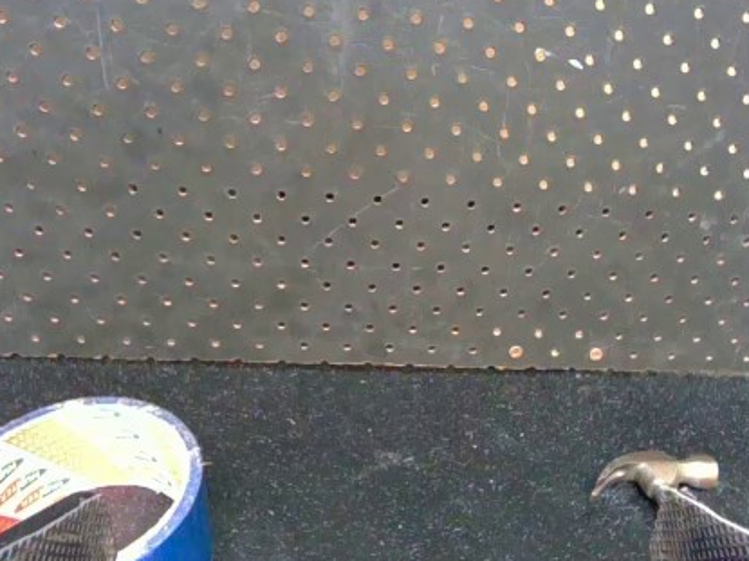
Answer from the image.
### The tape roll stays put; if you carried the pegboard at (434, 177) there, would you move it right or left across the image?
left

### Is the pegboard at (434, 177) down or up from the tape roll, going by the image?
up

### Does a forward translation of 0.4 metres leave the gripper's fingertips short of the point level with the pegboard at (434, 177)? Return a boolean.
false

